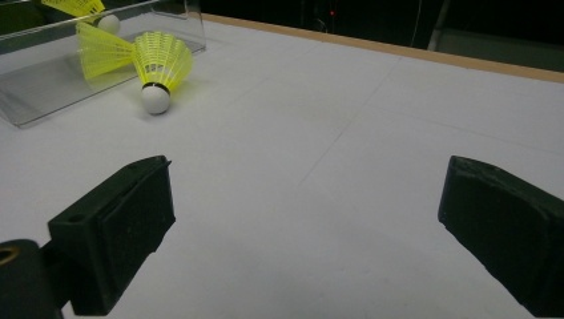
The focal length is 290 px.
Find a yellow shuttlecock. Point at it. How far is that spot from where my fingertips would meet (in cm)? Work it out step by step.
Where the fingertips would meet: at (304, 181), depth: about 11.2 cm
Yellow shuttlecock: at (161, 52), depth: about 29.0 cm
Ahead = object depth - fingertip depth = 29.0 - 11.2 = 17.8 cm
Right of the fingertips: about -12.9 cm
Down from the fingertips: about -11.7 cm
Distance = sqrt(ahead^2 + right^2 + down^2) = sqrt(17.8^2 + (-12.9)^2 + (-11.7)^2) = 24.9 cm
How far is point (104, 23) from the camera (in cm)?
28.9
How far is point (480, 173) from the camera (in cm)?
7.7
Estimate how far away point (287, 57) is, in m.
0.39
